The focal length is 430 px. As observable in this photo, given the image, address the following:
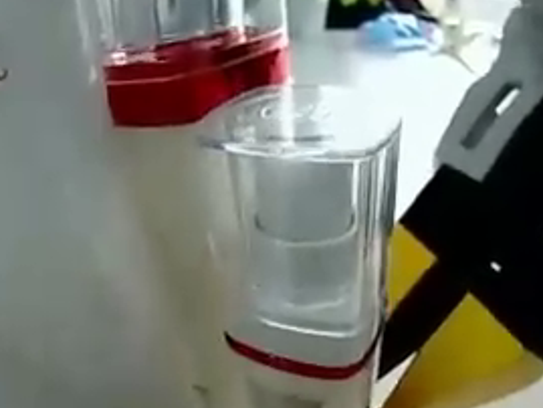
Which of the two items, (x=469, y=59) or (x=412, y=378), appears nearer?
(x=412, y=378)

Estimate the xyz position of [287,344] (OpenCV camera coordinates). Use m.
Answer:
(0.003, 0.023, 0.066)

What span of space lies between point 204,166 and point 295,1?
817 mm

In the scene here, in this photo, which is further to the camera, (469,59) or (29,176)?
(469,59)

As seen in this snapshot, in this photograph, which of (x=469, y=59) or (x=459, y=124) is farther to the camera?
(x=469, y=59)

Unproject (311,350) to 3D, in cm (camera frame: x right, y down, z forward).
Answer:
(0.6, 2.3, 6.6)

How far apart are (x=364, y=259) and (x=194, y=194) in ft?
0.103

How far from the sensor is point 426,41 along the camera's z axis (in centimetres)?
75.1

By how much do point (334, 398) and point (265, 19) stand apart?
7.6 centimetres

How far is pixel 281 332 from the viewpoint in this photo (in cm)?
6.6

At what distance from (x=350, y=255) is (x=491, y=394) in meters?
0.054

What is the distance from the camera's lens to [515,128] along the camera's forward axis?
0.100 metres

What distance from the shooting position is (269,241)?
2.46 inches

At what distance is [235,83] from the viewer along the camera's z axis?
2.99 inches

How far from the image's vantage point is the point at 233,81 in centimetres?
7.6

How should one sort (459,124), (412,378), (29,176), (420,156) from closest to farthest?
(29,176), (412,378), (459,124), (420,156)

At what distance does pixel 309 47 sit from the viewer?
74.3cm

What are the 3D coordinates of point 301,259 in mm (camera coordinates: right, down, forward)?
(4, 8, 62)

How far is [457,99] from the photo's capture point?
1.550 ft

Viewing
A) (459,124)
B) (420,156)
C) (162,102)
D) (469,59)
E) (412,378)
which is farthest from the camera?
(469,59)

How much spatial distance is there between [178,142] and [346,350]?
4.4cm

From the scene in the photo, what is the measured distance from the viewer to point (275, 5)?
0.084 metres
